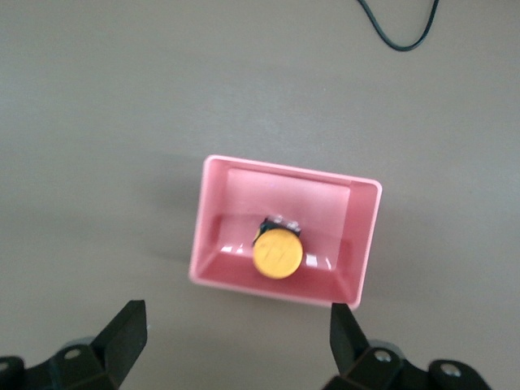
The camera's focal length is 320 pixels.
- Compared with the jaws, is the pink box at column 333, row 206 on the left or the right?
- Hmm, right.
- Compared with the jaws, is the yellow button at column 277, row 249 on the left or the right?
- Hmm, right.
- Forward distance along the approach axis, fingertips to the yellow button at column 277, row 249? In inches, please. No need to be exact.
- Around 3 in to go.
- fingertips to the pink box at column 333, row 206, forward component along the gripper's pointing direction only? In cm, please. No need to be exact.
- The pink box at column 333, row 206 is 16 cm ahead.
